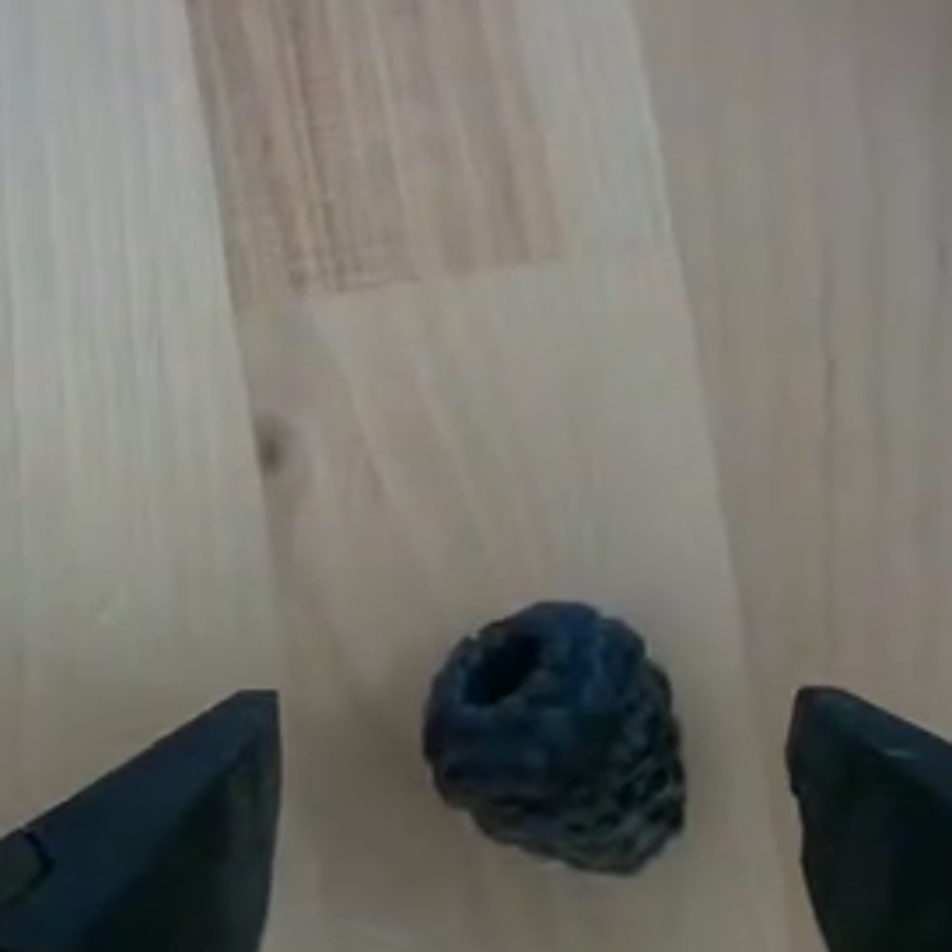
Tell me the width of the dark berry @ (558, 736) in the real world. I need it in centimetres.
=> The dark berry @ (558, 736) is approximately 2.4 centimetres in width.
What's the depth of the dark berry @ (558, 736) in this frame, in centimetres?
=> The distance from the camera to the dark berry @ (558, 736) is 10.0 centimetres.
